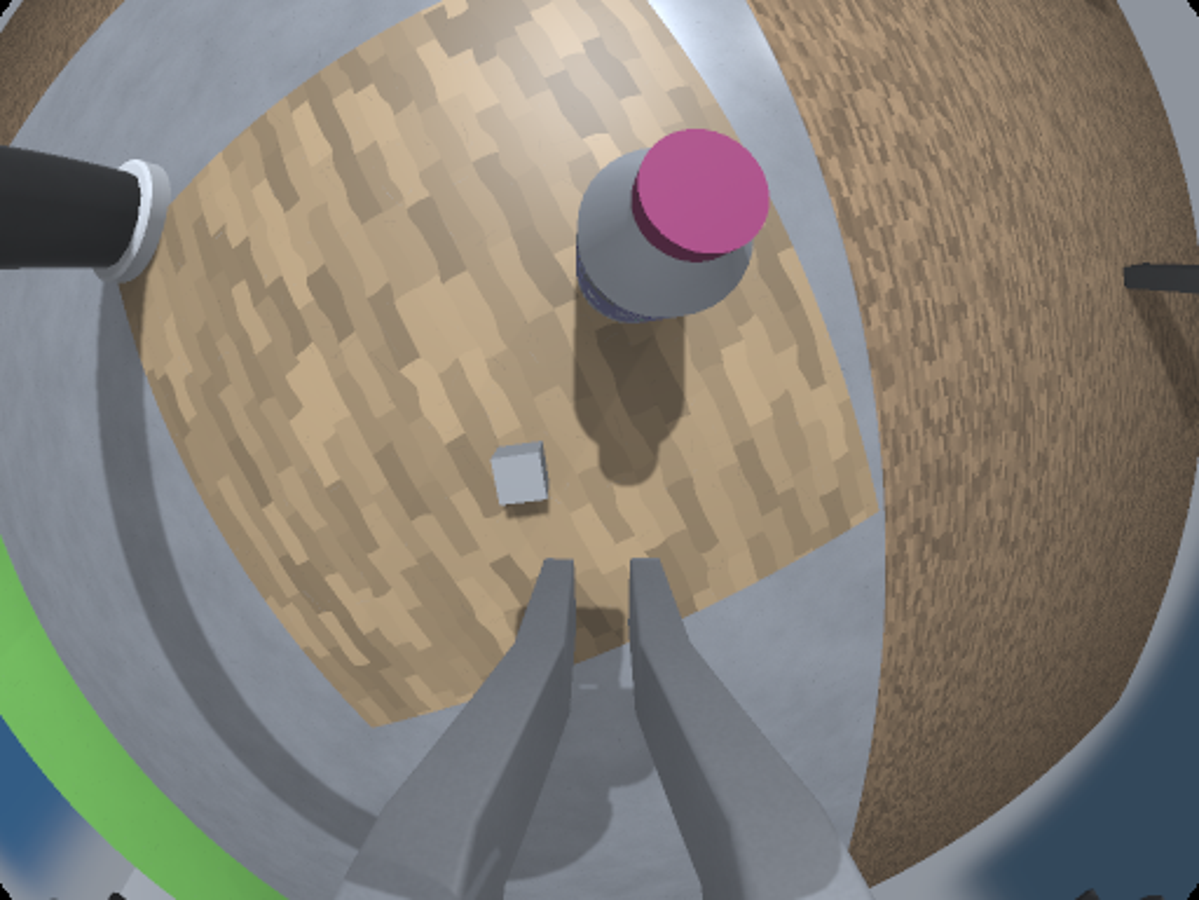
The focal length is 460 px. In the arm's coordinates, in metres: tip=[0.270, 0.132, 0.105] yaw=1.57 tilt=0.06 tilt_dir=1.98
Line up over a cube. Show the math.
Cube: at (521, 472)
Going straight down, the gripper lands at: (586, 446)
Gap right in the image ≈ -0.032 m
Gap up in the image ≈ -0.006 m
Image right, in the arm's axes = (cos(yaw), sin(yaw)) = (cos(1.57), sin(1.57)) = (0.001, 1.000)
Image up, in the arm's axes = (-sin(yaw), cos(yaw)) = (-1.000, 0.001)
Move = gap right × image right + gap up × image up = -0.032 × (0.001, 1.000) + (-0.006) × (-1.000, 0.001) = (0.006, -0.032) m
Target = tip + move = (0.270, 0.132) + (0.006, -0.032) = (0.276, 0.100) m
Distance to move = √(0.006² + (-0.032)²) = 0.033 m
Lined up already (within 0.02 m)? 0.033 ≥ 0.02, so no
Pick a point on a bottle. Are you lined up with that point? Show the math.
Bottle: at (687, 212)
Going straight down, the gripper lands at: (586, 446)
Gap right in the image ≈ 0.018 m
Gap up in the image ≈ 0.085 m
Image right, in the arm's axes = (cos(yaw), sin(yaw)) = (cos(1.57), sin(1.57)) = (0.001, 1.000)
Image up, in the arm's axes = (-sin(yaw), cos(yaw)) = (-1.000, 0.001)
Move = gap right × image right + gap up × image up = 0.018 × (0.001, 1.000) + 0.085 × (-1.000, 0.001) = (-0.085, 0.018) m
Target = tip + move = (0.270, 0.132) + (-0.085, 0.018) = (0.185, 0.150) m
Distance to move = √((-0.085)² + 0.018²) = 0.087 m
Lined up (within 0.02 m)? 0.087 ≥ 0.02, so no
